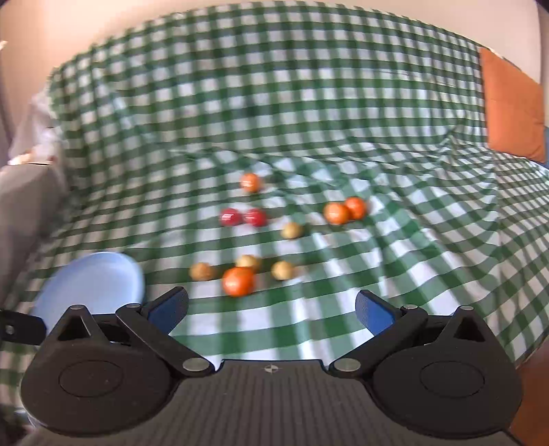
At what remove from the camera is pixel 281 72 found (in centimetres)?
56.4

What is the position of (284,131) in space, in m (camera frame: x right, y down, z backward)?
(0.029, -0.246, -0.608)

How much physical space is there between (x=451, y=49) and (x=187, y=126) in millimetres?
904

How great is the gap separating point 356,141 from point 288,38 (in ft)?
1.08

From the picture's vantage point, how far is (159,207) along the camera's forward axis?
48.5 centimetres

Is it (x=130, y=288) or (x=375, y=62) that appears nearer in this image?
(x=130, y=288)

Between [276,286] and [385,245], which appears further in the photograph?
[385,245]

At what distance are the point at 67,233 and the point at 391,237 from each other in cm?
63.6

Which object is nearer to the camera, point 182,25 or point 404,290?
point 404,290

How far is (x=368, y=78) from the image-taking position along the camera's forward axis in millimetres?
582

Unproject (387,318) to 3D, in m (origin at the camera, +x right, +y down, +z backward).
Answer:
(0.047, 0.036, -0.094)

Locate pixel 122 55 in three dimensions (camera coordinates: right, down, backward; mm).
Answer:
(-396, -462, -472)

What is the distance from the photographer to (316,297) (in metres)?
0.30

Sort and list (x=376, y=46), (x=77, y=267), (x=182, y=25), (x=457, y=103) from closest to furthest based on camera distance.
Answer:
(x=77, y=267) < (x=182, y=25) < (x=376, y=46) < (x=457, y=103)

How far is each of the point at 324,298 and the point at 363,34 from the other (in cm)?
70.0

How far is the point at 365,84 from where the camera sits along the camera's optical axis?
0.59 m

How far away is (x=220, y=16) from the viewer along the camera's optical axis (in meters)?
0.48

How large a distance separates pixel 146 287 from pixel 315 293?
0.23 metres

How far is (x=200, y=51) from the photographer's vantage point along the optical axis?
508 mm

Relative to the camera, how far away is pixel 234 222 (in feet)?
1.39

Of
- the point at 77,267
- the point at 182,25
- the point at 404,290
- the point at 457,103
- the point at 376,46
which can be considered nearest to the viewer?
the point at 404,290

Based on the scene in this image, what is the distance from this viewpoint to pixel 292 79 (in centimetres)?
57.3

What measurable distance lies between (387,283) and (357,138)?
457 millimetres
